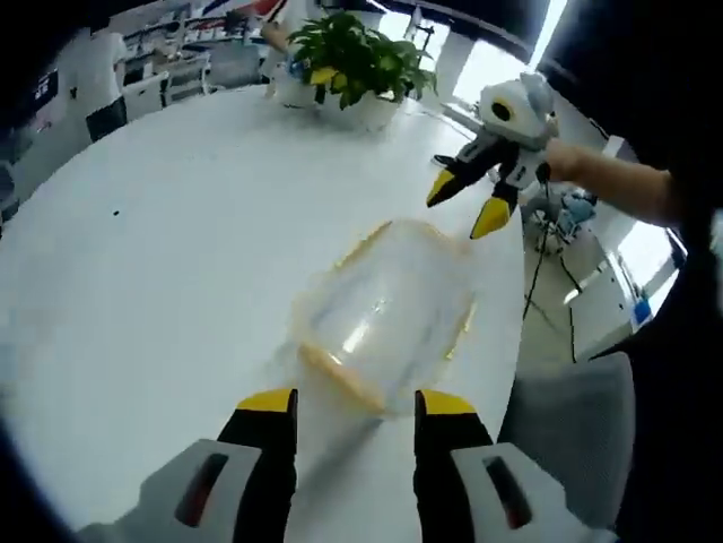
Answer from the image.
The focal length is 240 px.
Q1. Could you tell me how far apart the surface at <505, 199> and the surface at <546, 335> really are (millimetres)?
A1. 2066 millimeters.

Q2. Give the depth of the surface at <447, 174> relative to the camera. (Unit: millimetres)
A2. 239 millimeters.

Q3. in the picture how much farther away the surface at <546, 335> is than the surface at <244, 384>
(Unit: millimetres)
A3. 1365 millimeters.

